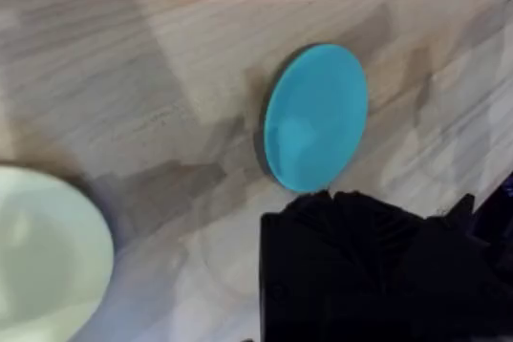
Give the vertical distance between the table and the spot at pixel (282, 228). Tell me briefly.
It's 10.9 cm up.
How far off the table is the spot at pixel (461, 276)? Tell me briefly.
It's 16.0 cm up.
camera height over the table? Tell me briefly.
The camera is at 19.0 cm.
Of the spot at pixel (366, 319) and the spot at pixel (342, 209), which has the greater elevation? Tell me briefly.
The spot at pixel (366, 319) is higher.
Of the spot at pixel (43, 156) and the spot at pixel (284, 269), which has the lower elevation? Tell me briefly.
The spot at pixel (43, 156) is lower.
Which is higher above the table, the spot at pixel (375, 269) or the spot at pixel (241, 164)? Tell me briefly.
The spot at pixel (375, 269) is higher.
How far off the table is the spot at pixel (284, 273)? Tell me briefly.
Its height is 12.7 cm.
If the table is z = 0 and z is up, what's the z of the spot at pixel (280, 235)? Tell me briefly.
Its height is 11.2 cm.
